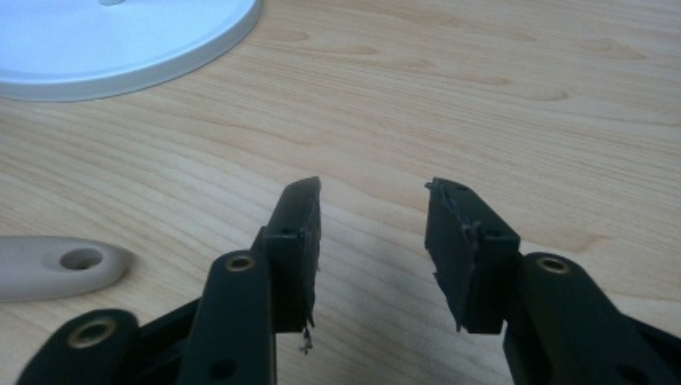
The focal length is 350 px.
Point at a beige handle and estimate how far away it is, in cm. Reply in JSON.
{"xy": [53, 267], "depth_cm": 12.0}
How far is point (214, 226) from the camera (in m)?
0.149
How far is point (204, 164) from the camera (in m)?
0.170
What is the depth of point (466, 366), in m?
0.117
